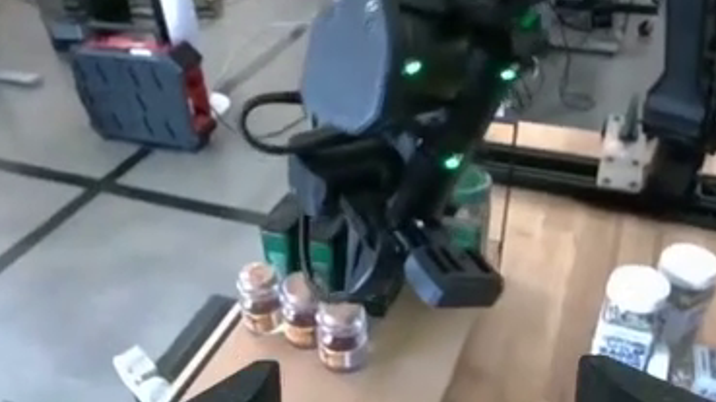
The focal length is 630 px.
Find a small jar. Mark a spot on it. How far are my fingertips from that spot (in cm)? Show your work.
Where the fingertips would meet: pixel (423, 386), depth ≈ 11.0 cm
Small jar: pixel (342, 317), depth ≈ 50.3 cm
Forward = object depth - fingertip depth = 50.3 - 11.0 = 39.3 cm
Right of the fingertips ≈ -2.8 cm
Down from the fingertips ≈ 1.4 cm
Distance = sqrt(forward^2 + right^2 + down^2) = sqrt(39.3^2 + (-2.8)^2 + 1.4^2) = 39.4 cm
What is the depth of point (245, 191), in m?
2.31
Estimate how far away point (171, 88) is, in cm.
238.7
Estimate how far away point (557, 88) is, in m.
2.74
